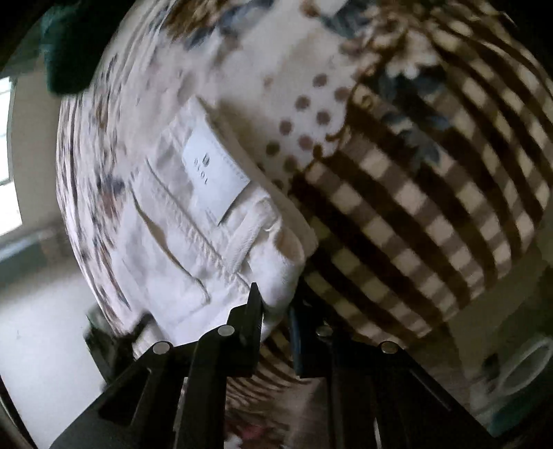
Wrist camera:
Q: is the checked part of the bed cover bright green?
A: no, it's dark brown and cream
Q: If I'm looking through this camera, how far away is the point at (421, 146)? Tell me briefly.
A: Around 9.1 cm.
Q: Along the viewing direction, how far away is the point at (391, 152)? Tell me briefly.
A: Close to 10.1 cm.
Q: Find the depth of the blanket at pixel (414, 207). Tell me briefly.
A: Around 10.3 cm.
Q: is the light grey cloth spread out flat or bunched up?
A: bunched up / loosely folded
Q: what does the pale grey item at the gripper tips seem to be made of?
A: It looks like soft fabric.
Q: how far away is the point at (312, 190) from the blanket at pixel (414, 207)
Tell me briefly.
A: Just about 6.4 cm.
